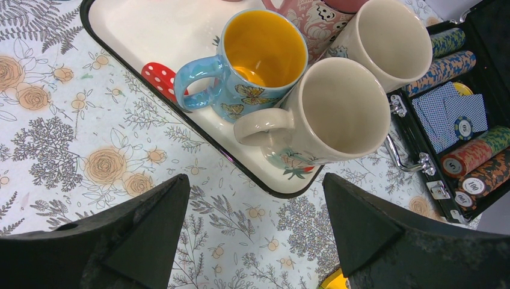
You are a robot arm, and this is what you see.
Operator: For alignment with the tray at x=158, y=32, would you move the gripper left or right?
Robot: Left.
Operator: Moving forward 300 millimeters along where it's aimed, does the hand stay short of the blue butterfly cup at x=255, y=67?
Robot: No.
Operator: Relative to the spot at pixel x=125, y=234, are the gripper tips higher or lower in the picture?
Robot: Higher.
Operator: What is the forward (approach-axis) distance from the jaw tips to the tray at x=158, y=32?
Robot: 9.6 inches.
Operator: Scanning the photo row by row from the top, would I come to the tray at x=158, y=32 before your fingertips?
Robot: Yes.
